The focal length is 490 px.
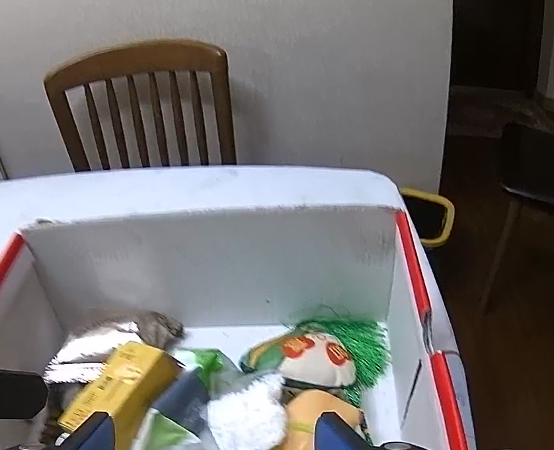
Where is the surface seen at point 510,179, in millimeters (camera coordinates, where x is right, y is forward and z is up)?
(581, 1137, 131)

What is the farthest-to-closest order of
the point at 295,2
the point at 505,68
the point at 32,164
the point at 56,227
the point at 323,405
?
1. the point at 505,68
2. the point at 32,164
3. the point at 295,2
4. the point at 56,227
5. the point at 323,405

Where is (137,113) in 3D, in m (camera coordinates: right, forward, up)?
(-0.330, 1.153, 0.280)

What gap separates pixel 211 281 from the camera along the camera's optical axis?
14.06 inches

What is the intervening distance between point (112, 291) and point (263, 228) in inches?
5.04

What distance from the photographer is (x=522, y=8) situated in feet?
7.838

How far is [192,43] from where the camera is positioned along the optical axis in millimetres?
1027

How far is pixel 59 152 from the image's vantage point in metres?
1.311

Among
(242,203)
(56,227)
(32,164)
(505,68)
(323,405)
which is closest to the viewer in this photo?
(323,405)

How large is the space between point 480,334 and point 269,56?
95.1 cm

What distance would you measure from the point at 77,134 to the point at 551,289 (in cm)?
149.1

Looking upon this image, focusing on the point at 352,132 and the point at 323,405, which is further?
the point at 352,132

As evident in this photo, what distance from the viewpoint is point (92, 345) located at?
30.9 cm

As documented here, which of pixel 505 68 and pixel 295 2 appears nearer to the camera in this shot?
pixel 295 2

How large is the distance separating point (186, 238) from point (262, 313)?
85mm

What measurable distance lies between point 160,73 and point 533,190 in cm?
93.0

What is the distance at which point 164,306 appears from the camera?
1.215 ft

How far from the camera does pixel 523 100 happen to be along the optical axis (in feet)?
8.765

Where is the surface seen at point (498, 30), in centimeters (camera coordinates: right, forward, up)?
(127.6, 247.6, 114.3)

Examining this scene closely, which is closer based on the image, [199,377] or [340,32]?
[199,377]

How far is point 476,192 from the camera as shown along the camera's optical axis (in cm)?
193.3

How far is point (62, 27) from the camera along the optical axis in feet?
3.604

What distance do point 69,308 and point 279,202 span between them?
0.813 ft
